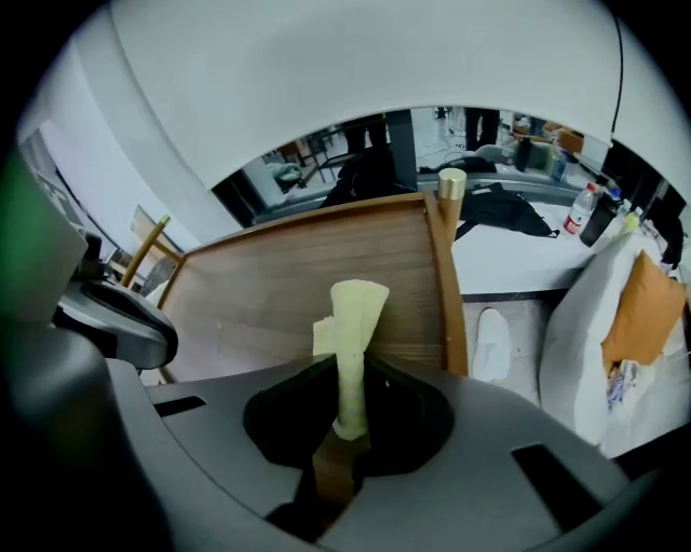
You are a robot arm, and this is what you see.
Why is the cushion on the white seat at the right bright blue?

The cushion on the white seat is actually orange-brown, not blue.

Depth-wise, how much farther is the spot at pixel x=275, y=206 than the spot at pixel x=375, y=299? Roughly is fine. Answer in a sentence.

The additional distance from the camera to the spot at pixel x=275, y=206, beyond the spot at pixel x=375, y=299, is 33 inches.

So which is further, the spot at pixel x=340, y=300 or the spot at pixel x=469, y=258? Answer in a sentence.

Of the spot at pixel x=340, y=300 and the spot at pixel x=469, y=258, the more distant from the viewpoint is the spot at pixel x=469, y=258.

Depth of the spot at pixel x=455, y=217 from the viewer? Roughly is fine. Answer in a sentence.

Seen from the camera, the spot at pixel x=455, y=217 lies at a depth of 6 inches.

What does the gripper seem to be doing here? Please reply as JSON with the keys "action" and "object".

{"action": "holding", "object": "pale yellow cloth"}

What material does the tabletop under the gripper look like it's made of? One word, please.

Wood

